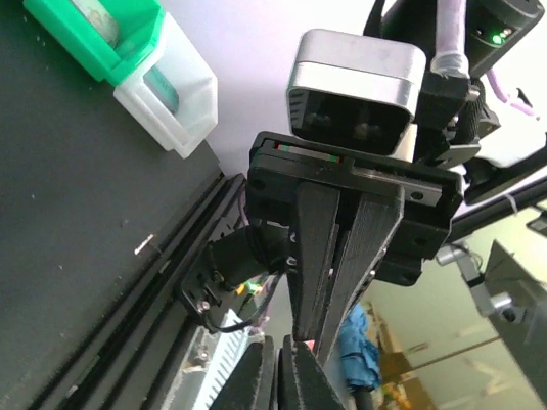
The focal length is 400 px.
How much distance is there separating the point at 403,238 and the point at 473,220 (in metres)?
0.610

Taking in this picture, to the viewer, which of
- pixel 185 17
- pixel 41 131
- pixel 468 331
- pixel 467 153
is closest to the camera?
pixel 467 153

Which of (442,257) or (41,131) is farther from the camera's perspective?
(442,257)

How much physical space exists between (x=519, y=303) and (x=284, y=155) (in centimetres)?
82.4

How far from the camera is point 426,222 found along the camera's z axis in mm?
192

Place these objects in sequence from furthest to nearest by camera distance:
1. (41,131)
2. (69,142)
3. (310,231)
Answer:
(69,142) > (41,131) > (310,231)

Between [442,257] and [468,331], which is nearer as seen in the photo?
[442,257]

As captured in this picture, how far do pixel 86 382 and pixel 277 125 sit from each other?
1.854 ft

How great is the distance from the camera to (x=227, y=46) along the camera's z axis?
0.709 metres

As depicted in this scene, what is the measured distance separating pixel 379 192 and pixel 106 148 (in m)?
0.341

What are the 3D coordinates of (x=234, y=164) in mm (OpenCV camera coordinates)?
(-75, -78, 782)

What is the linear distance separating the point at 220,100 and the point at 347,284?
0.636m

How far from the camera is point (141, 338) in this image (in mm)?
341

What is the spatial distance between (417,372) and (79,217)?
2.981m

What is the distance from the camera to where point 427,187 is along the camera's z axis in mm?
185

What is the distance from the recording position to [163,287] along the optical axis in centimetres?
39.9

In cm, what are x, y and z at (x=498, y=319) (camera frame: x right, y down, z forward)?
(49.0, 24.9, 85.6)

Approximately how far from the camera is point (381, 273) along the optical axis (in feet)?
0.705

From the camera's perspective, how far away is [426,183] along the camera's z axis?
0.612 ft

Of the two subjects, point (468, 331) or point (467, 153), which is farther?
point (468, 331)

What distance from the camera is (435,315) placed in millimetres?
2650

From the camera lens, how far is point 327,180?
17.8 centimetres

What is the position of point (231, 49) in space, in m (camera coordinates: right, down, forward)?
(-0.073, -0.270, 0.709)
